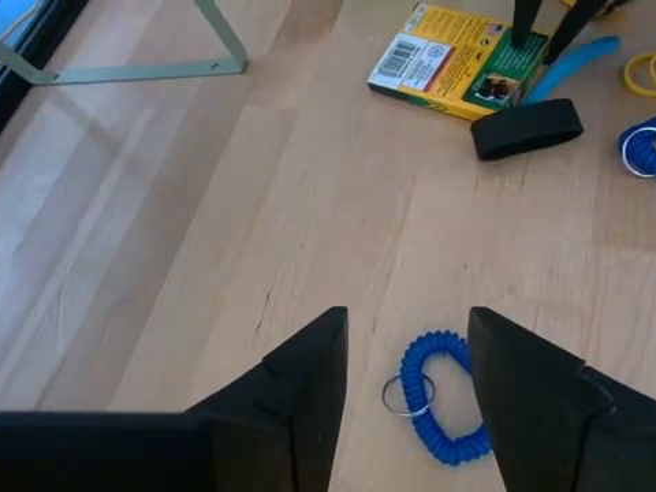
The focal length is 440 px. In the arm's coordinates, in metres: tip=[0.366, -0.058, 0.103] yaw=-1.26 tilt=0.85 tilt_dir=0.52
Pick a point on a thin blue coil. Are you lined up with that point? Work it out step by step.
Thin blue coil: pixel (458, 450)
Going straight down, the gripper lands at: (443, 398)
Error right in the picture ≈ 0.004 m
Error up in the picture ≈ -0.022 m
Picture right, in the arm's axes = (cos(yaw), sin(yaw)) = (cos(-1.26), sin(-1.26)) = (0.306, -0.952)
Picture up, in the arm's axes = (-sin(yaw), cos(yaw)) = (0.952, 0.306)
Move = error right × picture right + error up × picture up = 0.004 × (0.306, -0.952) + (-0.022) × (0.952, 0.306) = (-0.020, -0.011) m
New position = tip + move = (0.366, -0.058) + (-0.020, -0.011) = (0.346, -0.069) m
Length of the move = √((-0.020)² + (-0.011)²) = 0.023 m
Lined up (within 0.02 m)? 0.023 ≥ 0.02, so no
